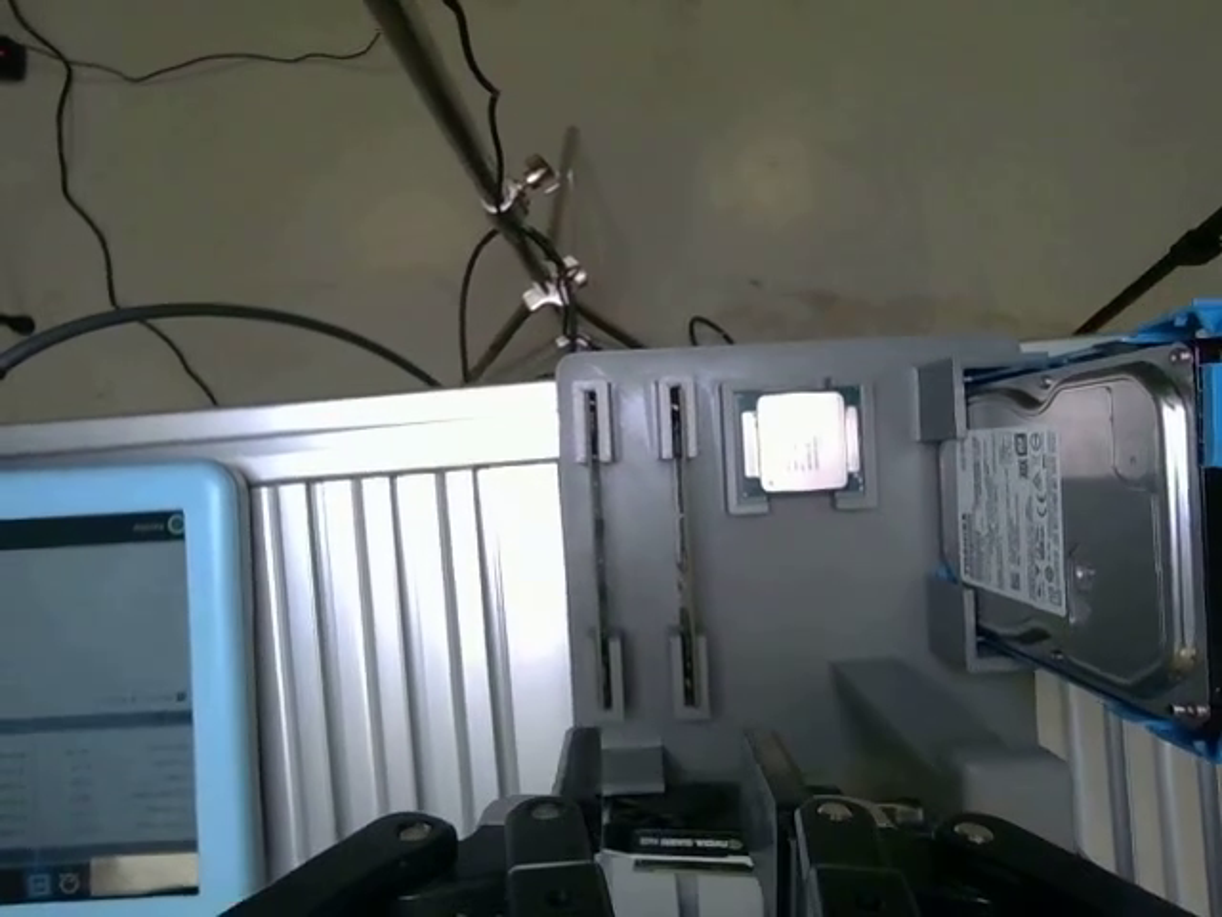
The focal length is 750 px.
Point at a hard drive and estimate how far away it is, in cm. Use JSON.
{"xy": [1072, 478], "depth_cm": 22.8}
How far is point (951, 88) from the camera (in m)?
1.174
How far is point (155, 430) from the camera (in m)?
0.348
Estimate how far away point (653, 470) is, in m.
0.335
